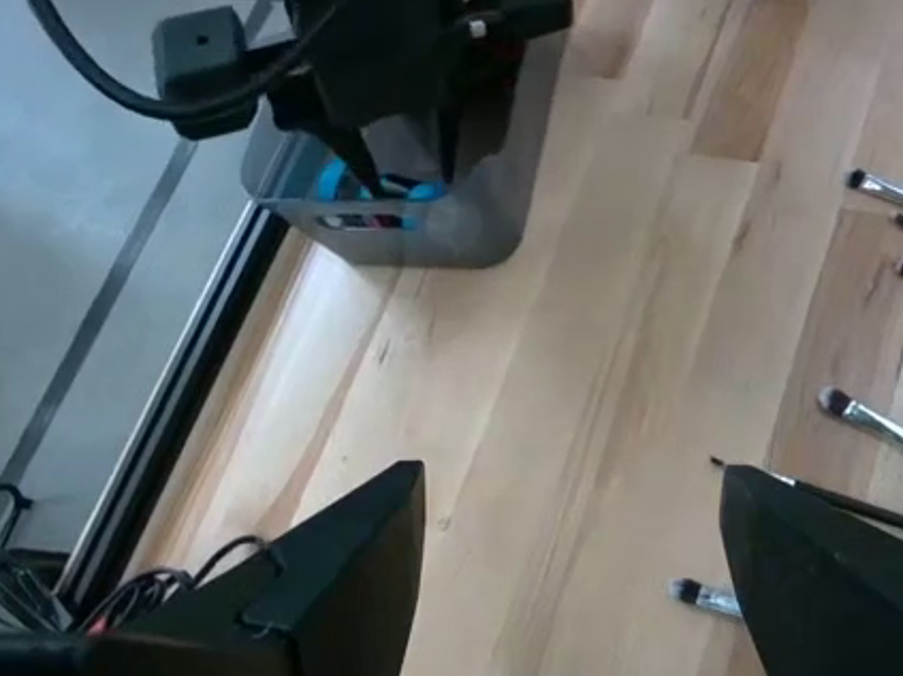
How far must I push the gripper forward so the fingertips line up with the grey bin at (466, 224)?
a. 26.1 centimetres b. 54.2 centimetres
a

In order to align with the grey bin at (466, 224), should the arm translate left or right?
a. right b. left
b

